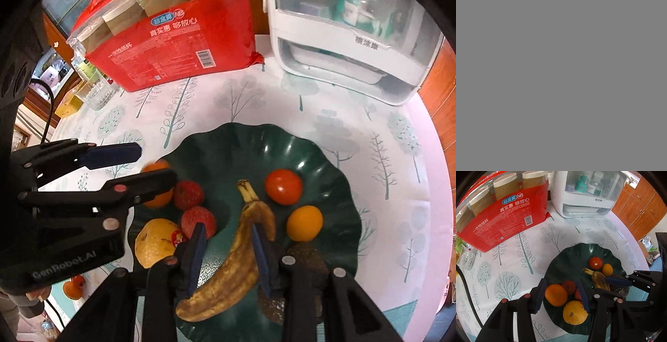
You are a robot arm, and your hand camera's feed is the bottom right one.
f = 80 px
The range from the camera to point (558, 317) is 141mm.
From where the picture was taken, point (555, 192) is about 196mm away.
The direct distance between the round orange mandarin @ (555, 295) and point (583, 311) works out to 60mm.
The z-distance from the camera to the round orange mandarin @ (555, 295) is 139mm.
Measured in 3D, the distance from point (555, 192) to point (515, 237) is 199mm.
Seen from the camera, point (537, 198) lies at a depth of 152mm.
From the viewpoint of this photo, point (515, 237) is 227mm away.
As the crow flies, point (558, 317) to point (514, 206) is 269mm.
